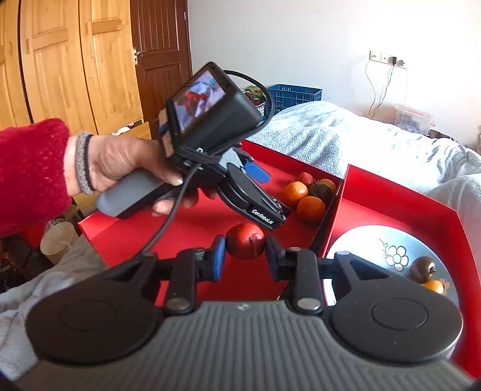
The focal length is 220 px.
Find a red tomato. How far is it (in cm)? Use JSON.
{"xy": [245, 244], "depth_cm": 13.2}
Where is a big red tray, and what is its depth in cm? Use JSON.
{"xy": [186, 229], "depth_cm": 29.2}
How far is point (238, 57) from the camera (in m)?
2.019
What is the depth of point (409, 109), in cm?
132.5
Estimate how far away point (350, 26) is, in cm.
136.7
